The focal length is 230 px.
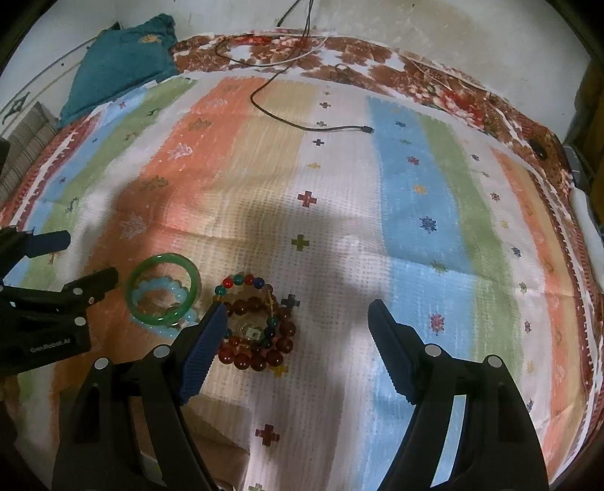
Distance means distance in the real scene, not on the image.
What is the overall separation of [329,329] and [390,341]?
0.100 metres

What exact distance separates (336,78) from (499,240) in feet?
1.612

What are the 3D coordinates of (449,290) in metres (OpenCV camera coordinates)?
(0.152, 0.045, 0.200)

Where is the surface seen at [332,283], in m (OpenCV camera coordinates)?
(0.027, 0.031, 0.198)

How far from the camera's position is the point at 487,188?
1.015 ft

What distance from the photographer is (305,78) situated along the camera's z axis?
42.2 cm

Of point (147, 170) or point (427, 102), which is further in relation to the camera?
point (427, 102)

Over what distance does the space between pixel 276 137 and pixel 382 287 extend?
241 millimetres

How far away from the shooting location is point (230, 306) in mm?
186

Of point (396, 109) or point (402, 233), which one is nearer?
point (402, 233)

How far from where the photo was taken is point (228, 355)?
0.164 m

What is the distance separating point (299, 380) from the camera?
0.524 ft

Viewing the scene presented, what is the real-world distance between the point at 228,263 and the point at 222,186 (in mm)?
96

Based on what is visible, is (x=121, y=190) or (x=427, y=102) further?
(x=427, y=102)

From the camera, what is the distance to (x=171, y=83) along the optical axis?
38.9cm

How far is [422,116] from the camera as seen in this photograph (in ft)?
1.309

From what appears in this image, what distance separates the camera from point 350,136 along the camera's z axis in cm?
31.4
